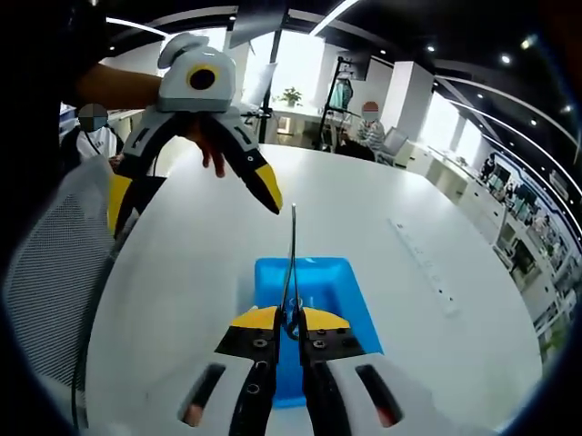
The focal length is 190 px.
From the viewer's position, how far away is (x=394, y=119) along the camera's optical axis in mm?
3239

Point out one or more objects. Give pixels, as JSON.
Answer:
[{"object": "tweezers", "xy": [293, 264]}]

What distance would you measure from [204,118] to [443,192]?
3374mm

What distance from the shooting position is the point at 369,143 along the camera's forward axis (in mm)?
1958

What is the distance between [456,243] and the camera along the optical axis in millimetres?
431

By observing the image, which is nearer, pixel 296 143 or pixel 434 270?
pixel 434 270

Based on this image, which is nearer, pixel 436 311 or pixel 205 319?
pixel 205 319

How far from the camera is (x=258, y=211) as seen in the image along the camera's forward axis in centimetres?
38.2

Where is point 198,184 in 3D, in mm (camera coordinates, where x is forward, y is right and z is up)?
(422, -227, 90)

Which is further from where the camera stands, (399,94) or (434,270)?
(399,94)

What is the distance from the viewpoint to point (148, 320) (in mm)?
167

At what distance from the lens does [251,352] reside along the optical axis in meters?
0.061

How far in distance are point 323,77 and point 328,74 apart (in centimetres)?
13.5

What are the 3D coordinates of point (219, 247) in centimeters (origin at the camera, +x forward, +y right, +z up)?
(28.9, -11.6, -4.1)

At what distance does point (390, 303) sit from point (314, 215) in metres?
0.232

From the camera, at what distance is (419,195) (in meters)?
0.648

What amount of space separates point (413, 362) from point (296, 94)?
3.360 m

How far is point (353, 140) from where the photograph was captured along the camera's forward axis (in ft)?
6.614
